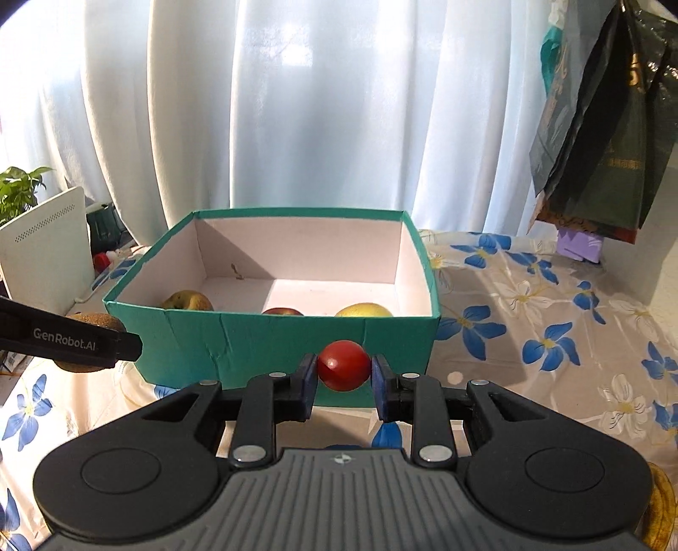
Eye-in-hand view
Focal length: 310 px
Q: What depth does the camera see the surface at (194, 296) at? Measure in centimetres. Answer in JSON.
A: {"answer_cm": 31.0}
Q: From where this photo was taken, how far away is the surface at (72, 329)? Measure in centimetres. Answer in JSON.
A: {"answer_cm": 9.8}
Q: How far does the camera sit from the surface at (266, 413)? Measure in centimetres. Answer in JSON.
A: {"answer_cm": 7.1}
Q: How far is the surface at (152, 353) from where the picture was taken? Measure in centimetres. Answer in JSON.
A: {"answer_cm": 24.6}
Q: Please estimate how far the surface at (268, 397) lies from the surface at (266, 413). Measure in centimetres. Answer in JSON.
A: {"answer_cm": 0.9}
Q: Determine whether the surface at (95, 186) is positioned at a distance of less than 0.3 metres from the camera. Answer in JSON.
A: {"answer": false}
